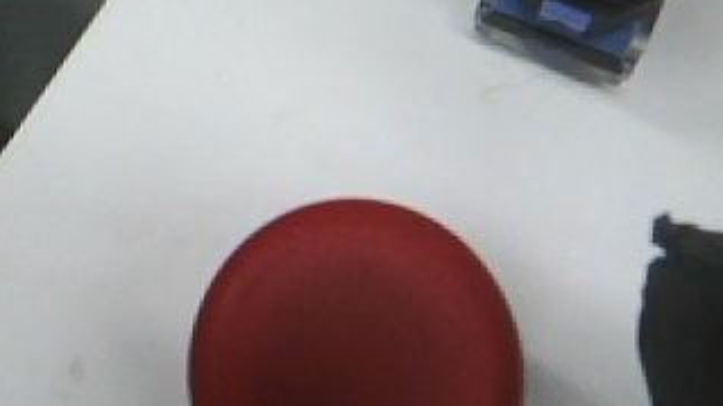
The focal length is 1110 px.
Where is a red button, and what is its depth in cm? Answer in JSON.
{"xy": [356, 370], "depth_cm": 12.5}
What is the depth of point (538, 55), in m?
0.207
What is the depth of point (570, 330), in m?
0.196
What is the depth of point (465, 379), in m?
0.123
